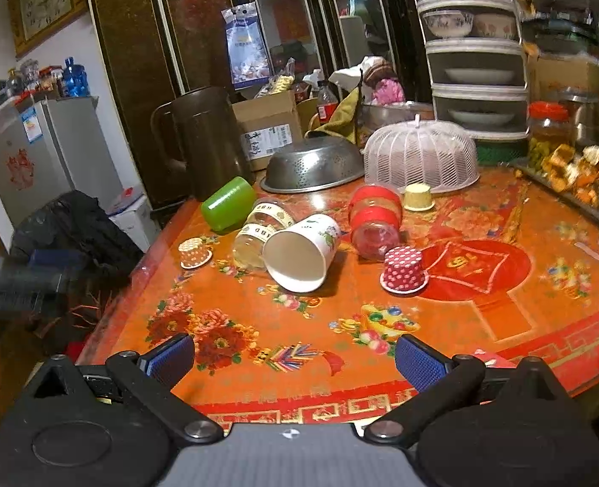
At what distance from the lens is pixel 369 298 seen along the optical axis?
0.314 m

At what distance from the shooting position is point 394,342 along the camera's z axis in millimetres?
258

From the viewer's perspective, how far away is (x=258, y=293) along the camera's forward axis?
0.362 m

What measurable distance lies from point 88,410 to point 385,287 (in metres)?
0.297

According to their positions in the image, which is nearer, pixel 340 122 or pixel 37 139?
pixel 340 122

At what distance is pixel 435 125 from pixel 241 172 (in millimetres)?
439

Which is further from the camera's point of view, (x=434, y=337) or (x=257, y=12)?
(x=257, y=12)

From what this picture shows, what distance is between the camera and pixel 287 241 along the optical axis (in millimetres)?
322

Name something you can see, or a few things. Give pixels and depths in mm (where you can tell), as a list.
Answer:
- red jar (374,221): 338 mm
- clear banded jar (264,235)
- counter (448,317): 265 mm
- green cup (228,203): 511 mm
- white paper cup (301,251): 320 mm

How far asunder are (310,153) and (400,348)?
0.567 m

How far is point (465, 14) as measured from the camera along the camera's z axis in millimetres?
436

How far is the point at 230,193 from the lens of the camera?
0.514 metres

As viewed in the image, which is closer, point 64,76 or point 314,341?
point 314,341

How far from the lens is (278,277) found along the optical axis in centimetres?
34.6

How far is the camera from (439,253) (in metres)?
0.354

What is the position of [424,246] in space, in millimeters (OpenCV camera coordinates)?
(156, 3, 373)

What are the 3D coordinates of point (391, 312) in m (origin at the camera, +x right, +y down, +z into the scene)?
(0.088, 0.065, 0.290)

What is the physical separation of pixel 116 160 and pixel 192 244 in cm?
168.7
